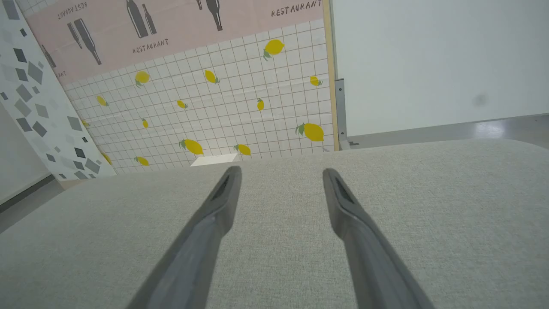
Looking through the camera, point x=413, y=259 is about 19.3 centimetres away.
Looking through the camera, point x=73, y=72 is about 93.5 centimetres away.
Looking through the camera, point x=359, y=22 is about 84.8 centimetres away.
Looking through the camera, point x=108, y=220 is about 34.3 centimetres away.
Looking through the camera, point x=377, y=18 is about 83.1 centimetres away.
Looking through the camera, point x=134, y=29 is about 81.2 centimetres away.
